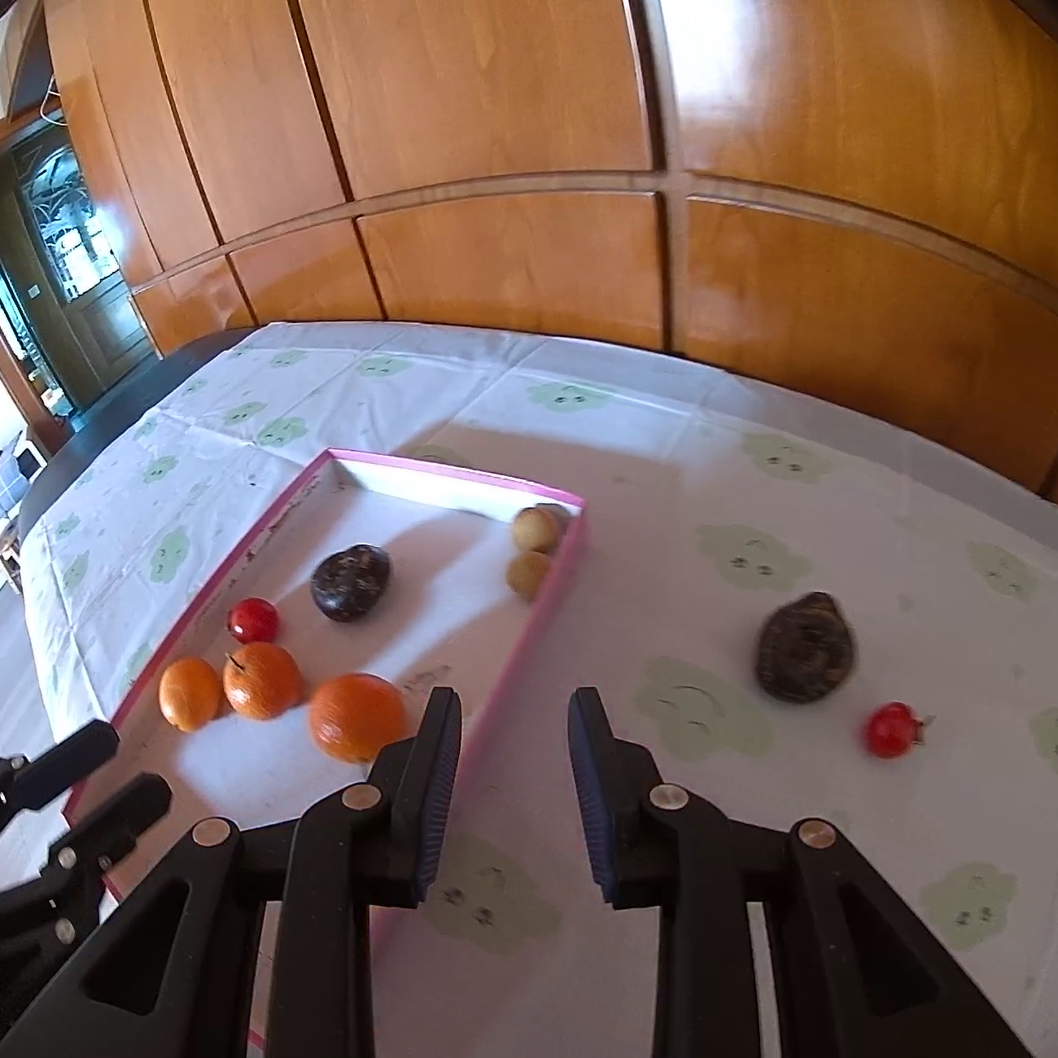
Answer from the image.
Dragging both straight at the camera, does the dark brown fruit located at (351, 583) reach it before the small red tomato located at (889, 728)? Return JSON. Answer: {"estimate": "no"}
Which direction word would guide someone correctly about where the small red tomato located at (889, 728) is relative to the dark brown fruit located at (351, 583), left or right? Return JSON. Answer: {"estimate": "right"}
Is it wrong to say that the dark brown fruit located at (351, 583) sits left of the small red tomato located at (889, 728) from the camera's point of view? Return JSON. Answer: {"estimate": "no"}
